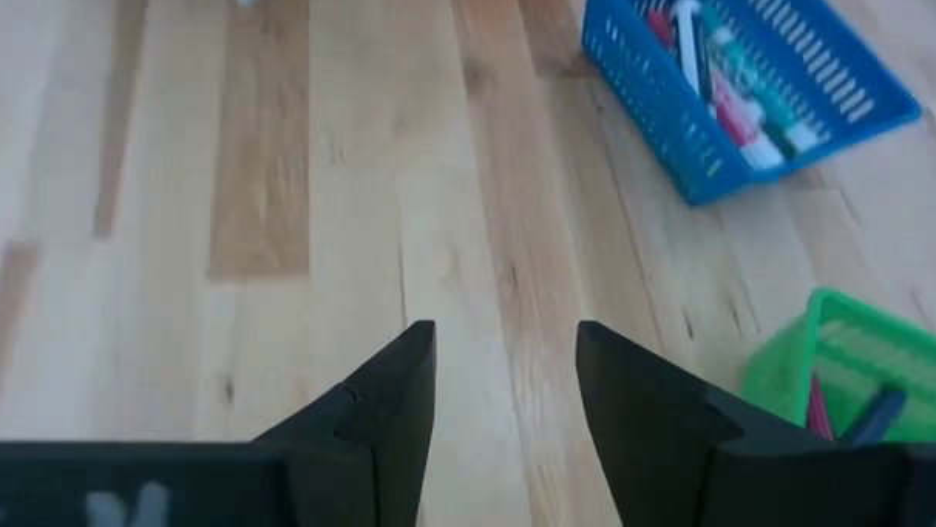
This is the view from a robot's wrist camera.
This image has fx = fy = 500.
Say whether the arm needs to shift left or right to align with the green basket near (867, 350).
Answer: right
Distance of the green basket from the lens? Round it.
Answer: ~0.21 m
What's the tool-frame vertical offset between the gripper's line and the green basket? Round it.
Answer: down by 0.06 m
